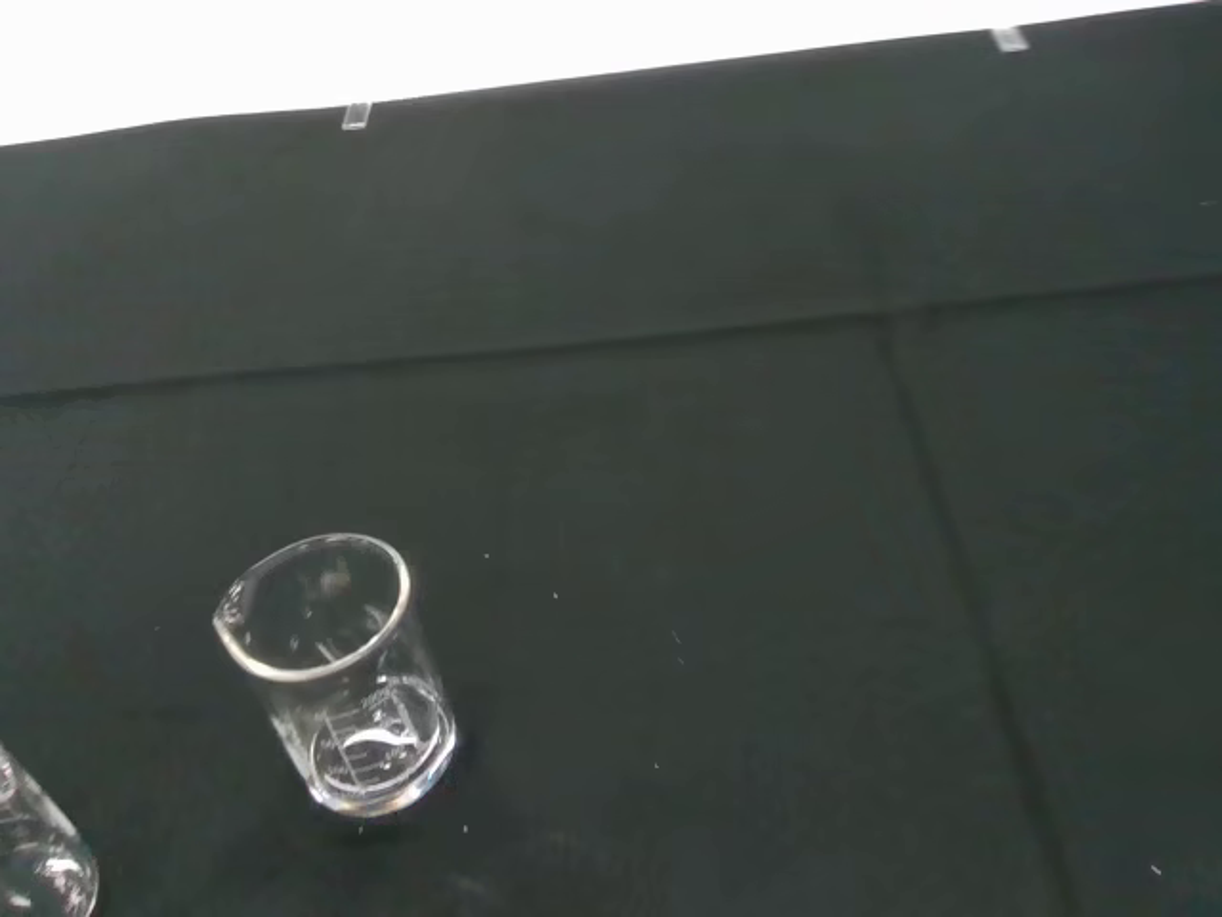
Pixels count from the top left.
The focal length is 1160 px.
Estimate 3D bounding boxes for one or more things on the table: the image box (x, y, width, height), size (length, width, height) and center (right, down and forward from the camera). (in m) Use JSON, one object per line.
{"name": "clear glass beaker", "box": [214, 533, 242, 285], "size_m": [0.070, 0.066, 0.096], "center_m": [-0.102, 0.087, 0.457]}

